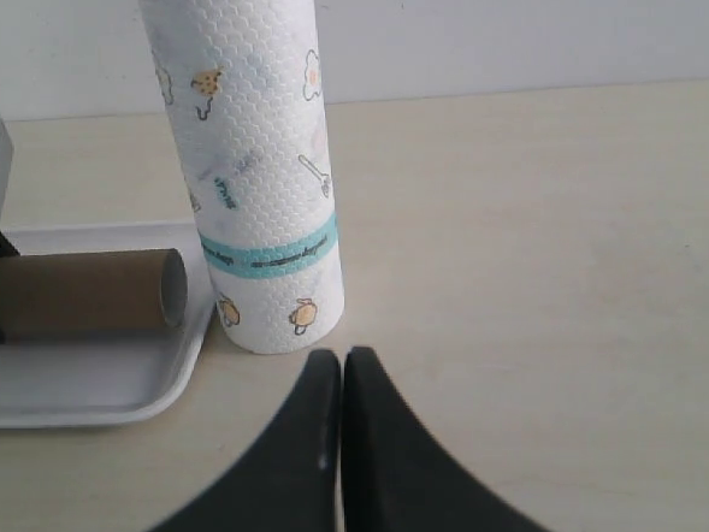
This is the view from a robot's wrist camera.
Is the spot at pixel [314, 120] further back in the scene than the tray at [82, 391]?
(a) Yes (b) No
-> (b)
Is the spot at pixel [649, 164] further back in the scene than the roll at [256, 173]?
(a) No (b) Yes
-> (b)
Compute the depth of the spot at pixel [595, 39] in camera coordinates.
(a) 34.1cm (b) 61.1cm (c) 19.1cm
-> (b)
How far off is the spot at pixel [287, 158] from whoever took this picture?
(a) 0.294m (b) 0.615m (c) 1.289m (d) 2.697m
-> (a)
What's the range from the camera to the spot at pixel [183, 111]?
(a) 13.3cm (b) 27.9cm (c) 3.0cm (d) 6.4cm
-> (b)
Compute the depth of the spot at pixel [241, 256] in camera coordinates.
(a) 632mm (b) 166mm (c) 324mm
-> (c)
